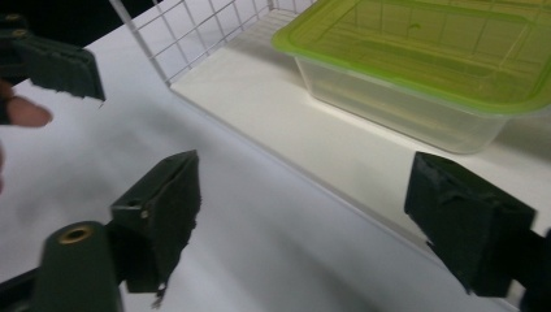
What is the depth value of the surface at [412, 206]? Round it. Don't use digits.
Nine centimetres.

The surface at [147, 37] — depth? Round it. Don't use digits.
Thirty-eight centimetres.

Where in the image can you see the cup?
No cup in view.

please estimate depth for the container at [421, 70]
Round it. Don't use digits.
Twenty-one centimetres.

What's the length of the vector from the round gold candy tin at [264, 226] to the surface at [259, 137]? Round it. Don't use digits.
Not found.

